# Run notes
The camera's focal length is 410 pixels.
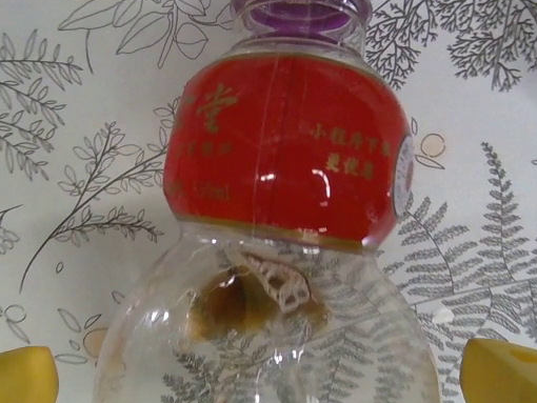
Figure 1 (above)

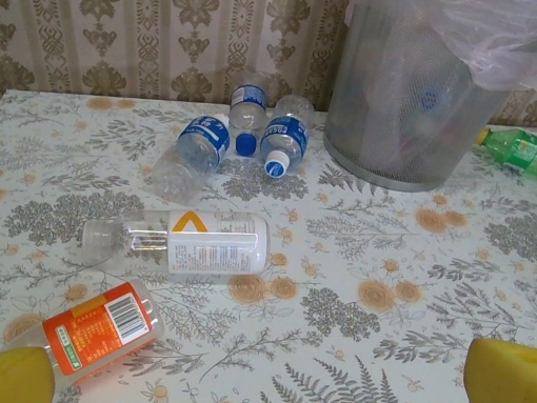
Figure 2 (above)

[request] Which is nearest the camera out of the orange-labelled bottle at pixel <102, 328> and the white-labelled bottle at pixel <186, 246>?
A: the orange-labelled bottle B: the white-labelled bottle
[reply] A: the orange-labelled bottle
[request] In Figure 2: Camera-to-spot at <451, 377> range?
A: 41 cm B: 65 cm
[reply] A: 41 cm
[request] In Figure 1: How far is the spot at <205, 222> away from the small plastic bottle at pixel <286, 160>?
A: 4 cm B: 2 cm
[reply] B: 2 cm
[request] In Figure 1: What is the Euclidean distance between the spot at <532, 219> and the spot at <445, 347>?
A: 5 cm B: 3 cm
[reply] A: 5 cm
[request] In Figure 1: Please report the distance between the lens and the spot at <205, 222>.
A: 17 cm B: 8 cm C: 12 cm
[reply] B: 8 cm
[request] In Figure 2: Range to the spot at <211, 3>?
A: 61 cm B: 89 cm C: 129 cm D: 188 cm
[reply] A: 61 cm
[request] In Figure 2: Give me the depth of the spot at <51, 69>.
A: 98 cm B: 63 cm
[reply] B: 63 cm
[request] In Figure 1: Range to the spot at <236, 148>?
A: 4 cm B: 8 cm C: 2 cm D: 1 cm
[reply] B: 8 cm
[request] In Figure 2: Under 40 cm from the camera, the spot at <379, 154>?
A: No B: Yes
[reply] A: No
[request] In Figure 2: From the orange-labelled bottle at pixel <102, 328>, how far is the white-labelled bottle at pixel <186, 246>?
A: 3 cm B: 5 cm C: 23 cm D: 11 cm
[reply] D: 11 cm
